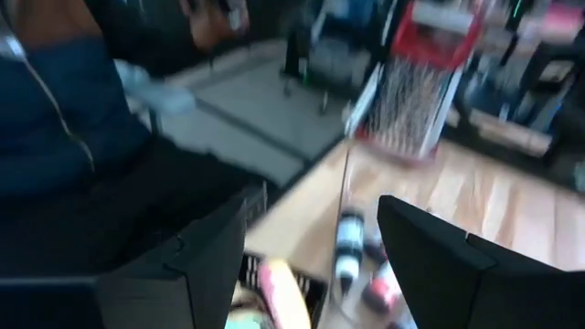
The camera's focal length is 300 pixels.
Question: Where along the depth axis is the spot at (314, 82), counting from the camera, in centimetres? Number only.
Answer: 78.0

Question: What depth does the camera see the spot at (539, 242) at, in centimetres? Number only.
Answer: 44.1

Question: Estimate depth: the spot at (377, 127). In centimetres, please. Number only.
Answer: 56.3

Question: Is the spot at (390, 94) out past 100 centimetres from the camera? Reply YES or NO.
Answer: NO.

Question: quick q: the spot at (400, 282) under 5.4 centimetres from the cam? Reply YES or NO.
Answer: NO.

